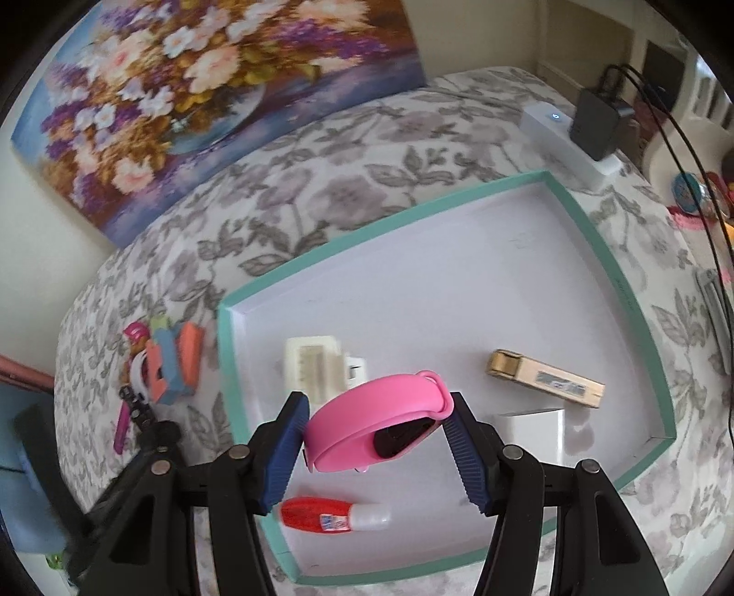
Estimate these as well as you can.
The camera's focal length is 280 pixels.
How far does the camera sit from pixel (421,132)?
The depth is 25.0 centimetres.

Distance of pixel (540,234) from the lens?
The depth is 18.6 centimetres.

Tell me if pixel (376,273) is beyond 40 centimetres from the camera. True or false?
false

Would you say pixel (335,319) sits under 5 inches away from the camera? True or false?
false

